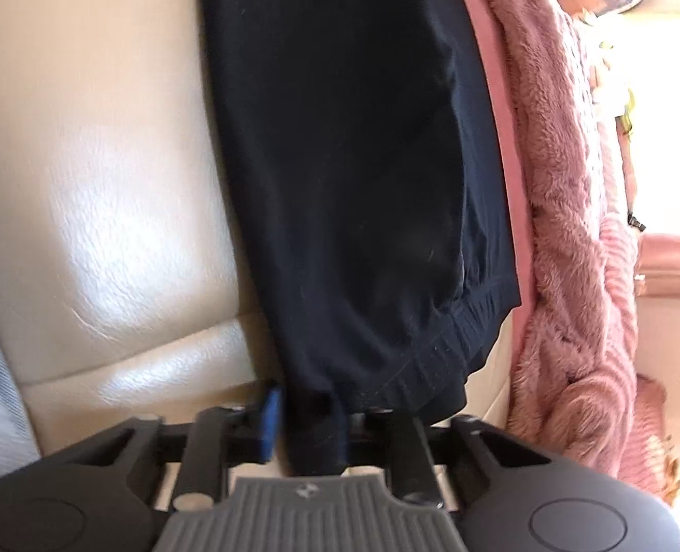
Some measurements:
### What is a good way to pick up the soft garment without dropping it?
Pinch a fold of fabric firmly

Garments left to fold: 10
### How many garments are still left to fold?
10 garments

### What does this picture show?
A gripper is reaching toward black pants with a gathered waistband, lying on a shiny cream seat next to a fluffy pink blanket.

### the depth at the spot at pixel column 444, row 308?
0.255 meters

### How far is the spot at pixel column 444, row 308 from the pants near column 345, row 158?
0.122 meters

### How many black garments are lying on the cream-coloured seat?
One

